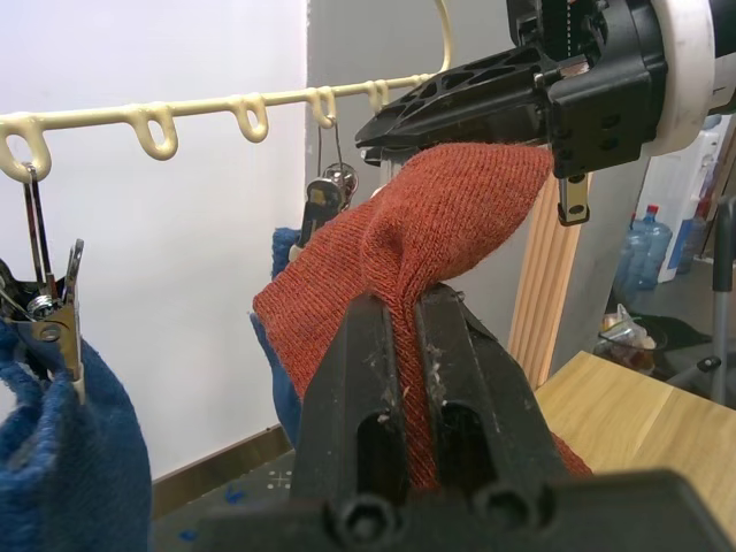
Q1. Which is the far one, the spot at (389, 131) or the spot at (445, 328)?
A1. The spot at (389, 131)

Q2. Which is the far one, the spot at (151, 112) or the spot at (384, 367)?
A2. The spot at (151, 112)

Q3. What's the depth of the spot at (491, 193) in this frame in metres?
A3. About 0.09 meters

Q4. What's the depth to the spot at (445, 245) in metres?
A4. About 0.09 meters

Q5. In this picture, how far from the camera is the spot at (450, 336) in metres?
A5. About 0.08 meters

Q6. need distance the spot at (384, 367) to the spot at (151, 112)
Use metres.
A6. About 0.14 meters

